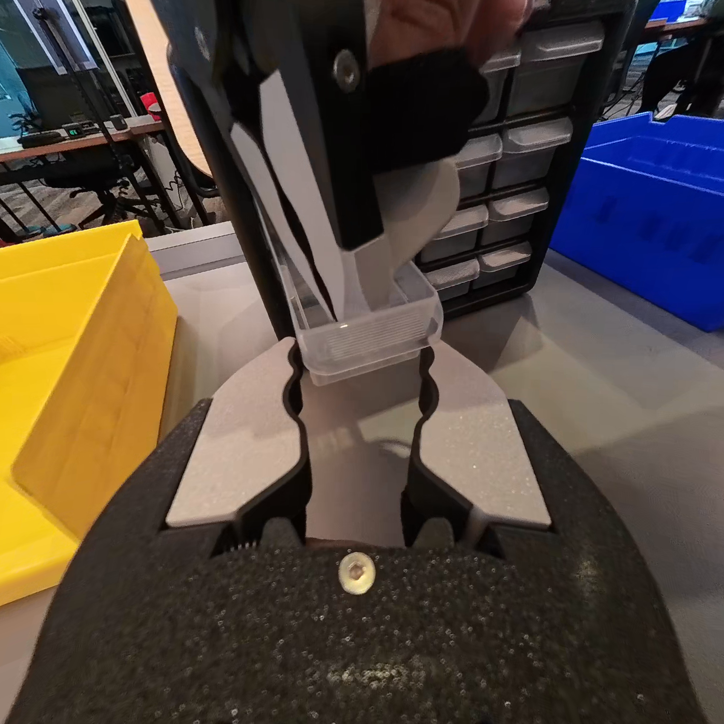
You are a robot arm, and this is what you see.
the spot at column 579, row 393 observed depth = 23.7 centimeters.
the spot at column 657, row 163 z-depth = 40.7 centimeters.
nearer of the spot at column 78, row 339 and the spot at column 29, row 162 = The spot at column 78, row 339.
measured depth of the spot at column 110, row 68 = 381.4 centimeters.
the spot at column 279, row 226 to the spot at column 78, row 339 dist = 14.6 centimeters.
